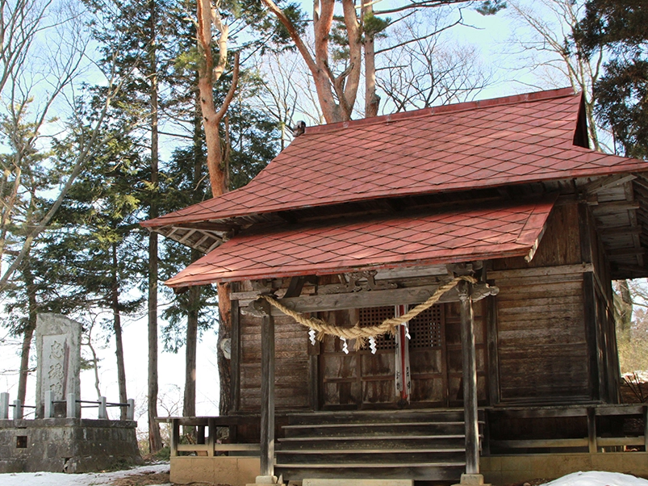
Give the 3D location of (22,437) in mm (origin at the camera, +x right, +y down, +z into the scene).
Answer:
(-5459, 3520, 13938)

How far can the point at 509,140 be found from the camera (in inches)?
455

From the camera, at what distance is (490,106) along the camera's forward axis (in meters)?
13.6

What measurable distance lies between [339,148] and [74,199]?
11558mm

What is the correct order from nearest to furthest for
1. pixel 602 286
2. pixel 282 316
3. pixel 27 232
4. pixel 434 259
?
pixel 434 259
pixel 282 316
pixel 602 286
pixel 27 232

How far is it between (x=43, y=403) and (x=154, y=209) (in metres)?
9.17

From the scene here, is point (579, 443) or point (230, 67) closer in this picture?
point (579, 443)

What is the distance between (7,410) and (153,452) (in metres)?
7.15

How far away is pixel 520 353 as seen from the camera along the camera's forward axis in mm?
10655

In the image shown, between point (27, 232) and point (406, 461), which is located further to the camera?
point (27, 232)

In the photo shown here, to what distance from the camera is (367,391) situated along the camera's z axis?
449 inches

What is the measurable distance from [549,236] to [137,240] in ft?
49.1

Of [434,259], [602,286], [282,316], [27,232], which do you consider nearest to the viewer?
[434,259]

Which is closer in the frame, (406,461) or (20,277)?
(406,461)

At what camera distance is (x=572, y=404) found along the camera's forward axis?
33.2 ft

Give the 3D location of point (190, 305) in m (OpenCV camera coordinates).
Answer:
(-3.75, 1.76, 21.75)

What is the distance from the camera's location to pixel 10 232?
69.5 ft

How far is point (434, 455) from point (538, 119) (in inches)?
230

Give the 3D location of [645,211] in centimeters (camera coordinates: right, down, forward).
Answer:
(484, -47, 1179)

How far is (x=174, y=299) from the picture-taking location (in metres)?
22.6

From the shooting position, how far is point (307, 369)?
38.6 ft

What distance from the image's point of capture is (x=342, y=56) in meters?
21.9

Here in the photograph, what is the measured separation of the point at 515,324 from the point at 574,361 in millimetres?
900
